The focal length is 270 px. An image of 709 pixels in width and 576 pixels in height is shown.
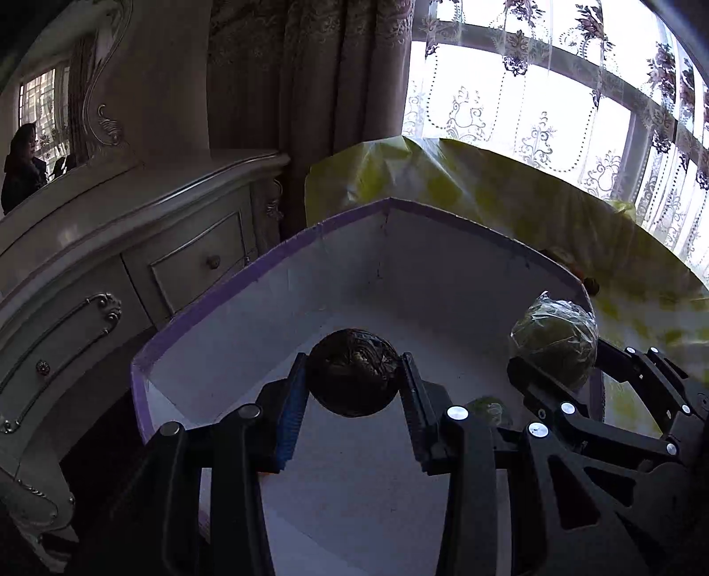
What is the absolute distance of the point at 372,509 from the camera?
0.165 metres

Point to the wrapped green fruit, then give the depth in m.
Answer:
(554, 339), 0.115 m

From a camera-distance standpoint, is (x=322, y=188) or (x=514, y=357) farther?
(x=322, y=188)

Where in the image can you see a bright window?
[531, 110]

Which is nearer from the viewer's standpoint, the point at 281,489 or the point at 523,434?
the point at 523,434

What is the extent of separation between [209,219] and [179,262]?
0.091 meters

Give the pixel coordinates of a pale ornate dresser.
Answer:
(110,275)

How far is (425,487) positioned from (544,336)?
6.12 inches

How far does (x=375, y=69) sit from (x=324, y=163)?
26.4cm

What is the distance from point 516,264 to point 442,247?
8.9cm

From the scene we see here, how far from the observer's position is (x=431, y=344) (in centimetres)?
29.3

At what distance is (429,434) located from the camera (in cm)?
7.0

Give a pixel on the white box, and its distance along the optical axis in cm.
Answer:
(266, 275), 20.8 cm

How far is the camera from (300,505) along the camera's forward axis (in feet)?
0.536

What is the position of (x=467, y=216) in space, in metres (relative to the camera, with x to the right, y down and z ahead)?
(0.191, -0.135, 0.432)

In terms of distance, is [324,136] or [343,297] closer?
[343,297]

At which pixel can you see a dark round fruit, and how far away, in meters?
(353, 371), 0.105 meters

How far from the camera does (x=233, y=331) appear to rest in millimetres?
195

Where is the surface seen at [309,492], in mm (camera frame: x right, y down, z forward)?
(-38, 157, 172)

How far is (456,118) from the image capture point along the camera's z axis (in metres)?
0.515

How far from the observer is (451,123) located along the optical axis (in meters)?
0.526

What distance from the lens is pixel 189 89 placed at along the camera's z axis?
0.525 metres
